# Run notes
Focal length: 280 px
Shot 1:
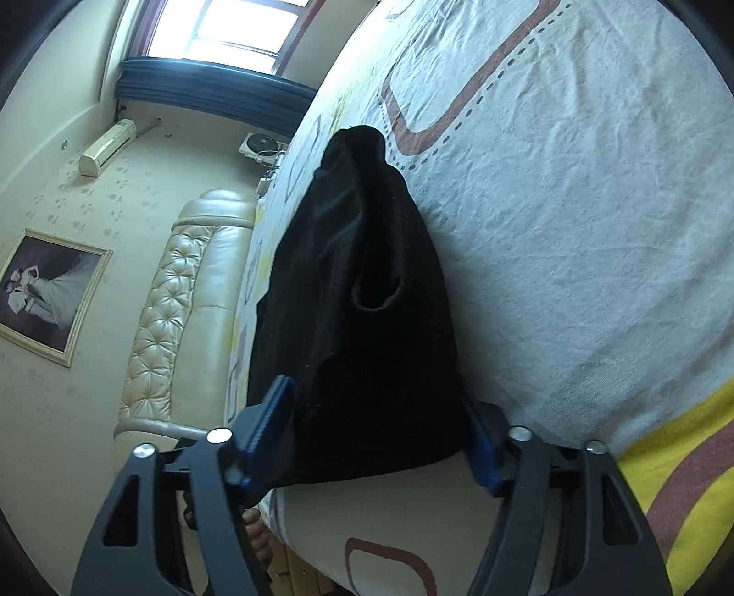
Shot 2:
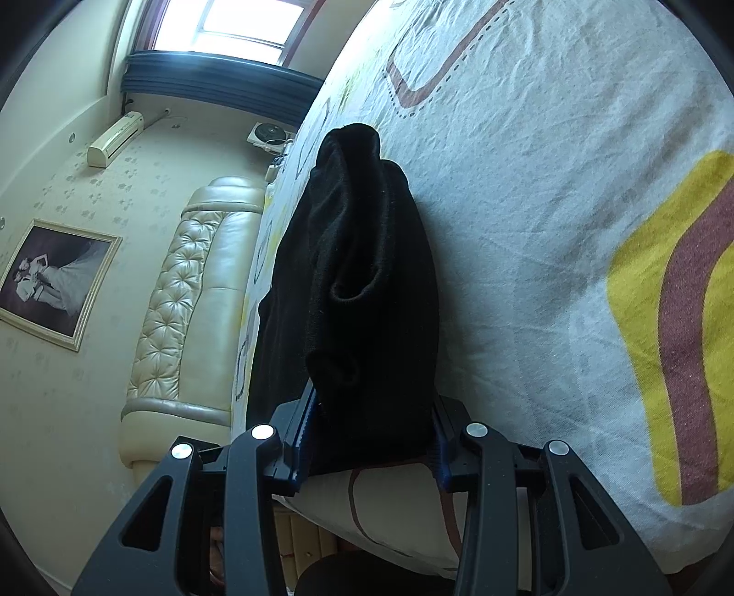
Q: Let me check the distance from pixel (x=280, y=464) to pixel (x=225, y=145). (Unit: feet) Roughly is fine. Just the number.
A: 9
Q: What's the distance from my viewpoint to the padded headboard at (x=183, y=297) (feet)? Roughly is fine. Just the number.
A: 4
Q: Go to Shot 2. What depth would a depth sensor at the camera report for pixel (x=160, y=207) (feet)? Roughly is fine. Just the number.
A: 5
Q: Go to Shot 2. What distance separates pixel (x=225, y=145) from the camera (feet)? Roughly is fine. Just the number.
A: 7
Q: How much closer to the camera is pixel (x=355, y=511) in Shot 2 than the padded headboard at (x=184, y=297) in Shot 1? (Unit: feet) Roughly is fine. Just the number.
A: 3
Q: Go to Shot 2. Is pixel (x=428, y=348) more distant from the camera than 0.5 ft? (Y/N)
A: N.
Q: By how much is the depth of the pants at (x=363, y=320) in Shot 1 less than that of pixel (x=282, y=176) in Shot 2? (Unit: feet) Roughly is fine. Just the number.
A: 4
